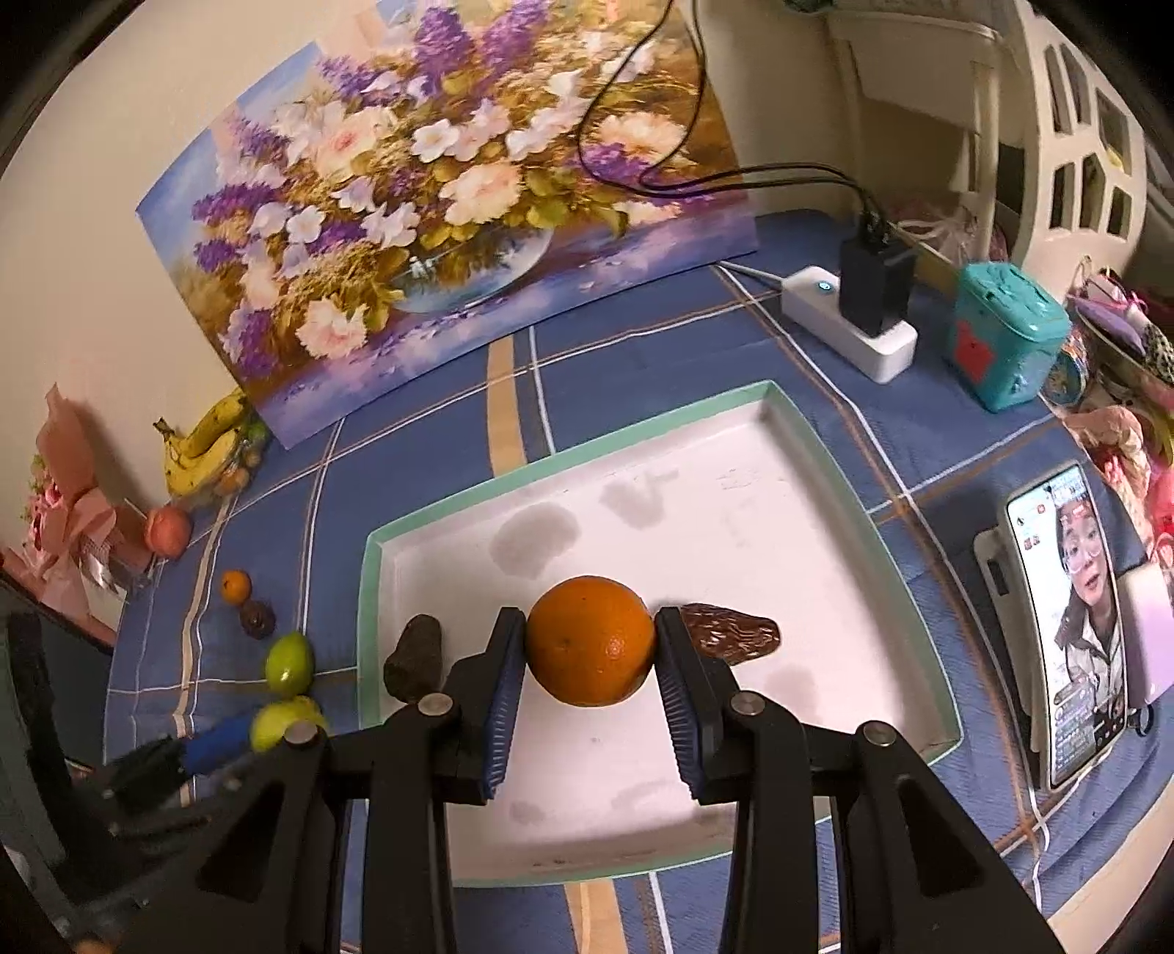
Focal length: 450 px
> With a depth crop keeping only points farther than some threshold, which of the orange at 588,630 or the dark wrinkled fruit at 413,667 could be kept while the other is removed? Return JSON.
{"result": "the dark wrinkled fruit"}
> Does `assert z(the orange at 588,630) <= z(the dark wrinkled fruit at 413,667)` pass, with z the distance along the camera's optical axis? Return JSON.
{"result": "yes"}
